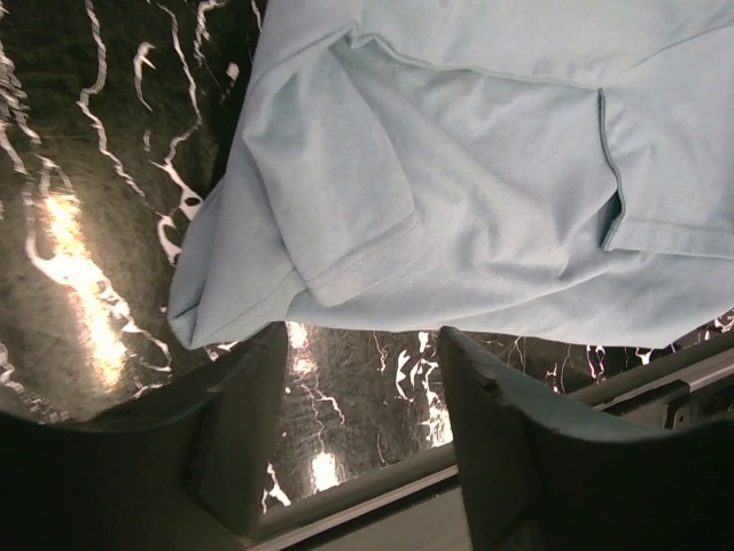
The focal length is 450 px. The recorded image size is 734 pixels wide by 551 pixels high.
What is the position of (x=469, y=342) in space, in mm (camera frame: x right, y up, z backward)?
(29, -18, -127)

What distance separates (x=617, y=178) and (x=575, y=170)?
0.034 m

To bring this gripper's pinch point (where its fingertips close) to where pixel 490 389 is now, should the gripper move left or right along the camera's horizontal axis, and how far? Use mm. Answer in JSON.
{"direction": "right", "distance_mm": 27}

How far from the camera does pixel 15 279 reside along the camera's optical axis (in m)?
0.199

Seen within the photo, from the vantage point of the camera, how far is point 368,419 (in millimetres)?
295

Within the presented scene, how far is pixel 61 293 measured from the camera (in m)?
0.208

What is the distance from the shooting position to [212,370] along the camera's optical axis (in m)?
0.101

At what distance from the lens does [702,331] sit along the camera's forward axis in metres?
0.420

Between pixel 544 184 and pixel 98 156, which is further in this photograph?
pixel 544 184

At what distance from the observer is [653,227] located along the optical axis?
0.344 metres

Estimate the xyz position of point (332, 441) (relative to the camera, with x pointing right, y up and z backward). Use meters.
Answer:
(-0.024, -0.104, -0.288)

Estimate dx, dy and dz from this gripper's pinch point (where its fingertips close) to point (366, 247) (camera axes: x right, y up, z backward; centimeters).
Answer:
(0.1, 3.6, -7.7)

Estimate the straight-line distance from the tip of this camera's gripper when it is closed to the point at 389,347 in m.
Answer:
0.140

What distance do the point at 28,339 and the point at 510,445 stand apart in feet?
0.738

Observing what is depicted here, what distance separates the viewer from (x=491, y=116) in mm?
265

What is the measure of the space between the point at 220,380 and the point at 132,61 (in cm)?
17.3

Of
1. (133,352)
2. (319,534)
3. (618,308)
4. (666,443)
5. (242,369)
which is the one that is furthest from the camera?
(618,308)

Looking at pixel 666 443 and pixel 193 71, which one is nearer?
pixel 666 443

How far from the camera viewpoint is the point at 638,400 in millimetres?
416

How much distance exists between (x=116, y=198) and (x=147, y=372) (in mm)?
90

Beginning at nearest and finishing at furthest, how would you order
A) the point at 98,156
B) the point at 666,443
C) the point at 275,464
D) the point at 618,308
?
1. the point at 666,443
2. the point at 98,156
3. the point at 275,464
4. the point at 618,308

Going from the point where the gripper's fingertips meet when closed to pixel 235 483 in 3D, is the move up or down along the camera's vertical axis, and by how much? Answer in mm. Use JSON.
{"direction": "down", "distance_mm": 24}

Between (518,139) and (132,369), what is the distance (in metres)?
0.257

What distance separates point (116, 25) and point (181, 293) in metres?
0.120

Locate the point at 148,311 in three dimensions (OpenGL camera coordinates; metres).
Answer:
(-0.111, -0.016, -0.225)

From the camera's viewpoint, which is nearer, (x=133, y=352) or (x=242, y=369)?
(x=242, y=369)

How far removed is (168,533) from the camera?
2.70 inches
